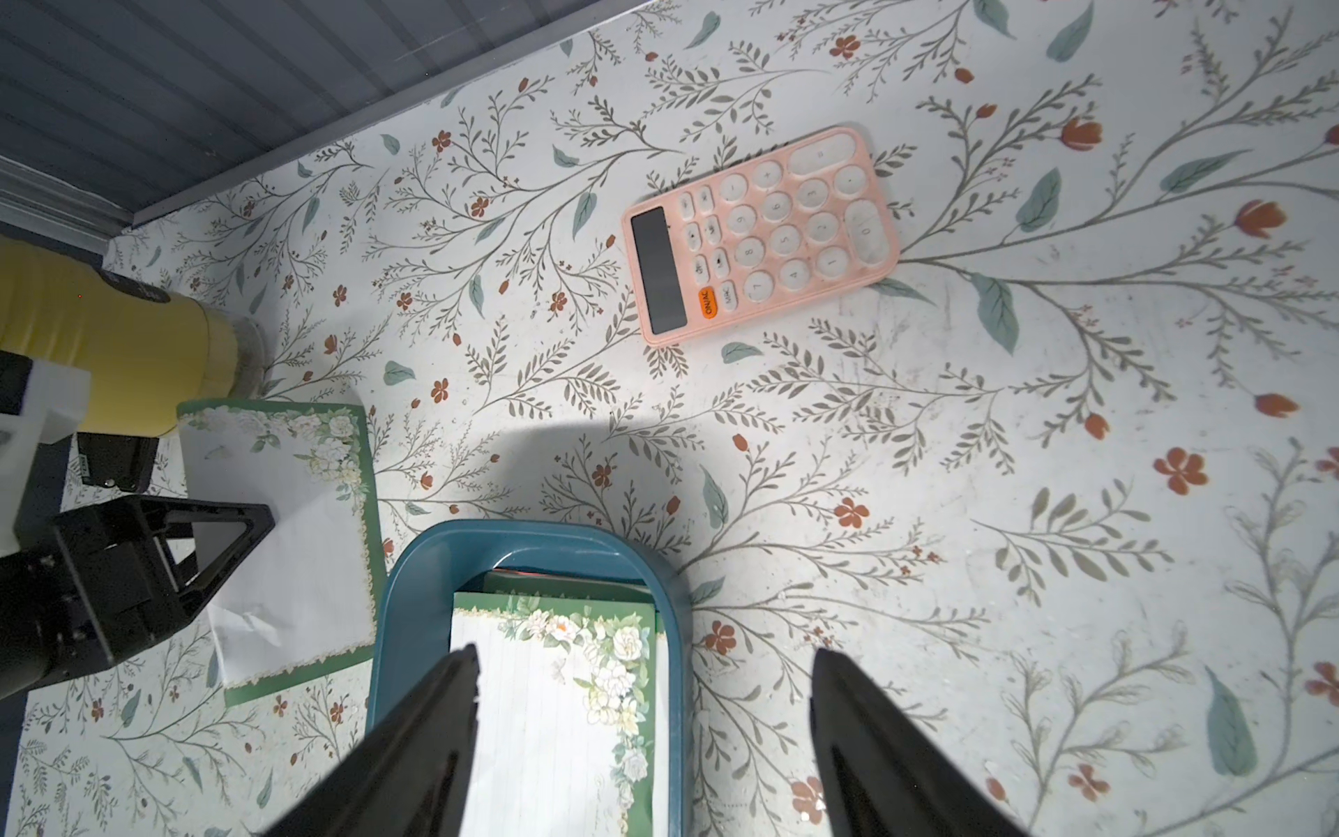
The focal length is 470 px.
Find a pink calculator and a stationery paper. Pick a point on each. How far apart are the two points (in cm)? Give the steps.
Pink calculator: pixel (762, 232), depth ≈ 26.1 cm
Stationery paper: pixel (551, 725), depth ≈ 25.5 cm
Offset across the image ≈ 27.8 cm
Depth offset = 26.1 - 25.5 = 0.6 cm
Distance = √(offset across the image² + depth offset²) = √(27.8² + 0.6²) = 27.8 cm
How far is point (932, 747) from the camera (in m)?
0.071
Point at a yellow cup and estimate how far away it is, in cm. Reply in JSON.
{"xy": [122, 347], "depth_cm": 31.5}
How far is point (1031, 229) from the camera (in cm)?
22.8
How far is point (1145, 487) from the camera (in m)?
0.199
